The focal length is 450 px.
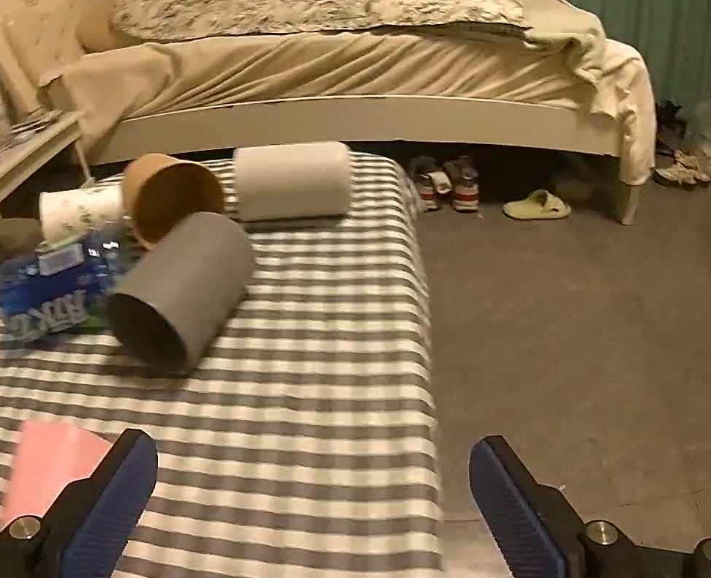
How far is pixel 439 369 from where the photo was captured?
0.941 metres

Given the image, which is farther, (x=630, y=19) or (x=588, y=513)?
(x=630, y=19)

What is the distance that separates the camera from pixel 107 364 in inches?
11.15

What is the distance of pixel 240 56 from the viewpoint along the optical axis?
1124mm

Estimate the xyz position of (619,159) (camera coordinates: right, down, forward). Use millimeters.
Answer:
(855, -423, 1231)

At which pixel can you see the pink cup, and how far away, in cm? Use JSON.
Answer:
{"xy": [53, 467], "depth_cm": 16.3}

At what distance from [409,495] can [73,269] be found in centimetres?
26.8

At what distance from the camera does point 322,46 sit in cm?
110.6

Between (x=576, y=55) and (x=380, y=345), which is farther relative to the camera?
(x=576, y=55)

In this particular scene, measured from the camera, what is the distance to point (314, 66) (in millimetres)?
1137

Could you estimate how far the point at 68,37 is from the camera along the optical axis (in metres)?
1.245

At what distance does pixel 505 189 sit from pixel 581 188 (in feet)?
0.991

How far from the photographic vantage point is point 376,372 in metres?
0.277

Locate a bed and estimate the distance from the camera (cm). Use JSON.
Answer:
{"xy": [352, 57], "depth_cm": 112.0}

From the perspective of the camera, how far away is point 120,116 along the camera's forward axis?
1.188 meters

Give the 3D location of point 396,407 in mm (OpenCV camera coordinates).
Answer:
(25, 68, 256)

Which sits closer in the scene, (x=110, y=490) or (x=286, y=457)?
(x=110, y=490)

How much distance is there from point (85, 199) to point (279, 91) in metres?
0.939

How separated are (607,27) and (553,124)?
1.867 m
